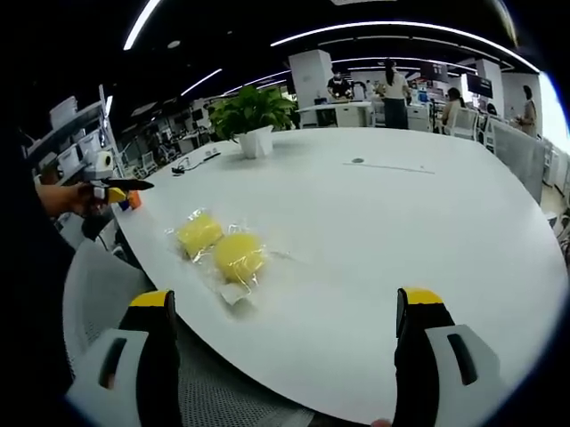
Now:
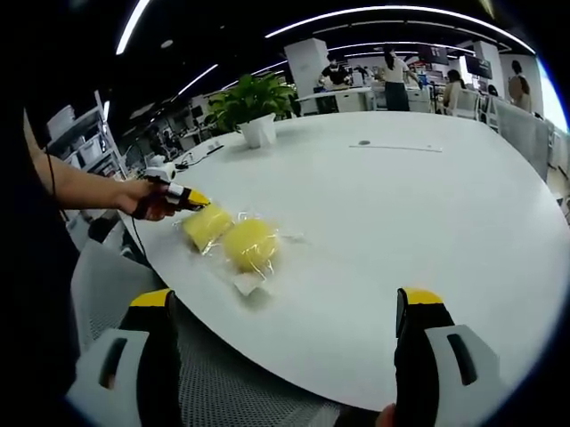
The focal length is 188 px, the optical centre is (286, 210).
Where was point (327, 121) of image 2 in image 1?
[324, 135]
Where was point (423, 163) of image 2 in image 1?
[414, 184]
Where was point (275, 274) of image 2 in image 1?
[260, 287]
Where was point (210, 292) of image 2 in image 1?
[198, 299]
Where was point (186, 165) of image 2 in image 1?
[182, 170]
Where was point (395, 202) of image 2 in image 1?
[381, 223]
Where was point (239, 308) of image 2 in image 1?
[225, 316]
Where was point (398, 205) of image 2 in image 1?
[384, 226]
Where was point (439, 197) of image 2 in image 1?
[426, 220]
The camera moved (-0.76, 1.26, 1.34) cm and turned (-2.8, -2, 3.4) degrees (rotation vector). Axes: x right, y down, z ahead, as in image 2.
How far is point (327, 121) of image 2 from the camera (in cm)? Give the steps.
Same point in image 1: (324, 135)
Lens distortion: too large to triangulate
Estimated depth ≈ 87.2 cm
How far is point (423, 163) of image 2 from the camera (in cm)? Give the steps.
Same point in image 1: (414, 184)
Lens distortion: too large to triangulate
Estimated depth ≈ 35.1 cm
